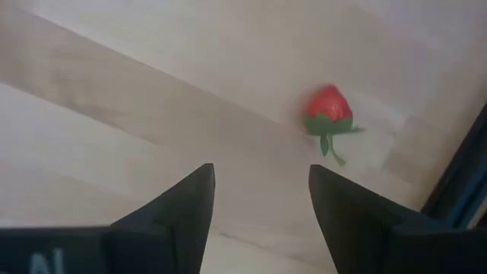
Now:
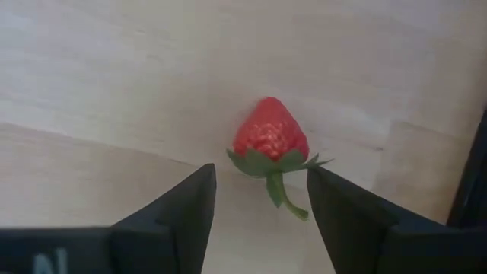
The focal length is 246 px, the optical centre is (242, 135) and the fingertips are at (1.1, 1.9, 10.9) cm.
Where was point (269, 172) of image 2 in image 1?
[325, 132]
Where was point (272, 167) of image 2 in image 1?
[329, 127]
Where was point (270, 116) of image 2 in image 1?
[333, 95]
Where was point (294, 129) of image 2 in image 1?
[346, 106]
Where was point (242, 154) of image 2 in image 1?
[314, 116]
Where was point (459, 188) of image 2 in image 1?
[446, 170]
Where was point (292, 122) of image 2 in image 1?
[345, 102]
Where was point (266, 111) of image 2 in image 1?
[330, 93]
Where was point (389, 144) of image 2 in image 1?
[403, 130]
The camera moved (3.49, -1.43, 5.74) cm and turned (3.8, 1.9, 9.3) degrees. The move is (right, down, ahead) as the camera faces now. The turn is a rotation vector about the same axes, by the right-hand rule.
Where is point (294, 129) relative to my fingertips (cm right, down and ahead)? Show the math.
Same point in image 1: (346, 106)
Lens distortion: small
Corrected for the turn = (346, 106) rotated by (-3.8, -1.9, -9.3) degrees = (331, 107)
Shift in x = 331 − 294 = 37 px
Pixels from centre = 331 − 242 = 89 px
Depth = (focal length × move right − pixels from centre × move ahead) / shift = (246 × 3.49 − 89 × 5.74) / 37 = (858.54 − 510.86) / 37 = 347.68 / 37 = 9.4 cm
Right of the camera = (x − centre x) × depth / focal length = (294 − 242) × 9.4 / 246 = 2.0 cm
Down from the camera = (y − centre y) × depth / focal length = (129 − 135) × 9.4 / 246 = -0.2 cm
From the fingertips = (right, down, depth) − fingertips = (2.0, -0.2, 9.4) − (1.1, 1.9, 10.9) = (0.9, -2.1, -1.5) cm
Would the fingertips close on that exact spot? no
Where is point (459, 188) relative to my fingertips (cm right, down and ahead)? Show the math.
Same point in image 1: (446, 170)
Lens distortion: small
Corrected for the turn = (446, 170) rotated by (-3.8, -1.9, -9.3) degrees = (438, 153)
Shift in y = 153 − 188 = -35 px
Pixels from centre = 153 − 135 = 18 px
Depth = (focal length × move down − pixels from centre × move ahead) / shift = (246 × (-1.43) − 18 × 5.74) / (-35) = (-351.78 − 103.32) / (-35) = -455.1 / (-35) = 13.0 cm
Right of the camera ≈ 11.7 cm
Down from the camera ≈ 2.8 cm
From the fingertips = (right, down, depth) − fingertips = (11.7, 2.8, 13.0) − (1.1, 1.9, 10.9) = (10.6, 0.9, 2.1) cm
Would the fingertips close on that exact spot? no
